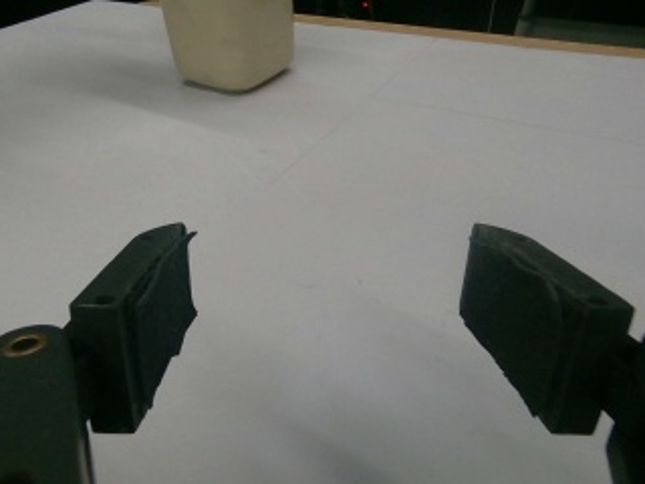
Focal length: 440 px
Input: Need depth of the surface at (x=39, y=275) from the camera. Tell me briefly.
Output: It's 0.190 metres away.
Input: What distance separates the surface at (x=140, y=357) from the cup at (x=230, y=39)? Tell me briefly. Not visible? Then just say "unknown".
Output: Approximately 0.282 metres.
Input: Could you estimate how far the surface at (x=130, y=345) is from the camera? Tell me briefly.
Output: About 0.070 metres.
